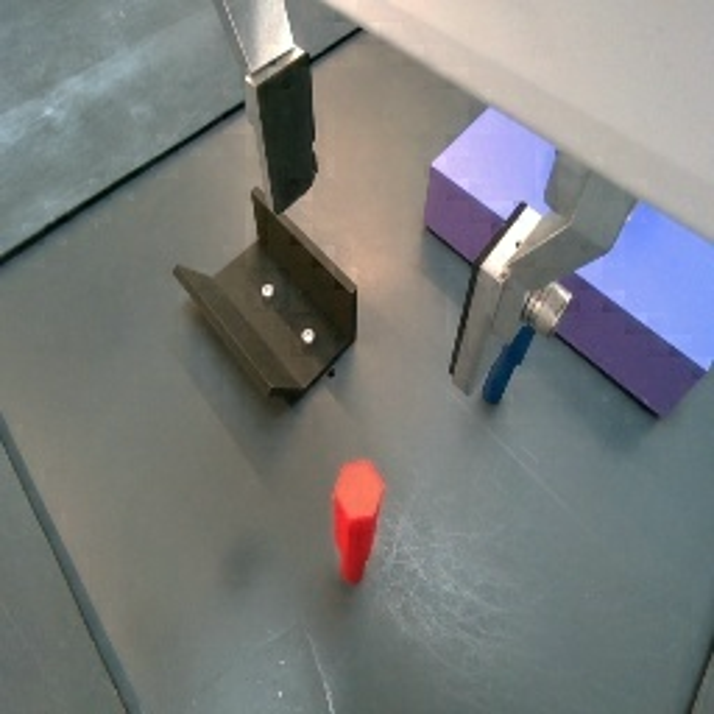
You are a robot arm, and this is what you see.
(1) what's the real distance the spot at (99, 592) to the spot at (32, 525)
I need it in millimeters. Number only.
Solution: 56
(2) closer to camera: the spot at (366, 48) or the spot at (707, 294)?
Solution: spot at (707, 294)
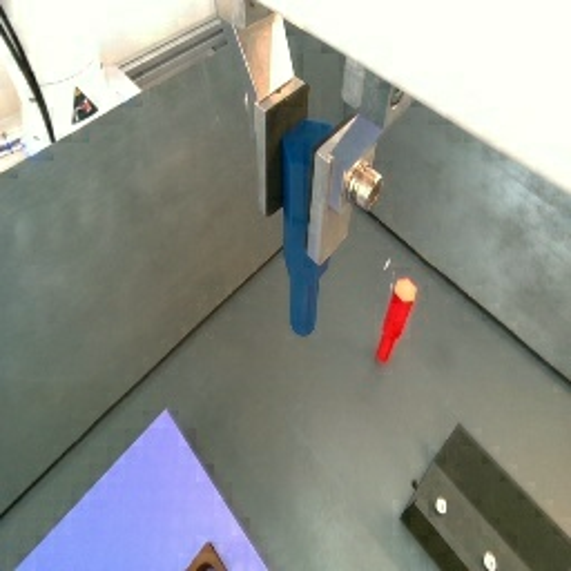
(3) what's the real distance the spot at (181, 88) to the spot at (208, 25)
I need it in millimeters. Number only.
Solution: 582
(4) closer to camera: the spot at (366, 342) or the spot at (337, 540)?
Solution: spot at (337, 540)
